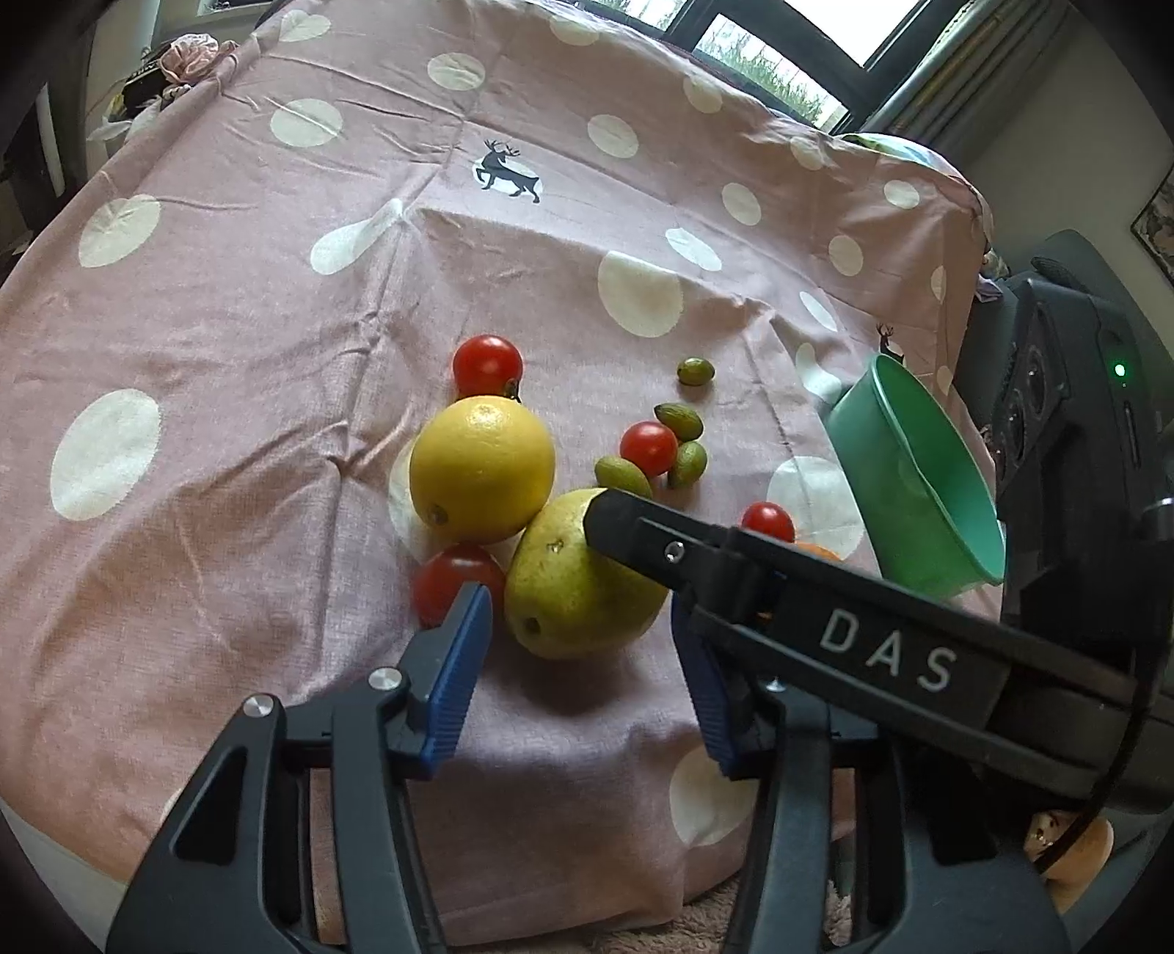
When the green bowl and the yellow fruit at column 483, row 459 are compared by distance to the camera, the closer is the yellow fruit.
The span of the yellow fruit at column 483, row 459 from edge to edge is 1.9 inches.
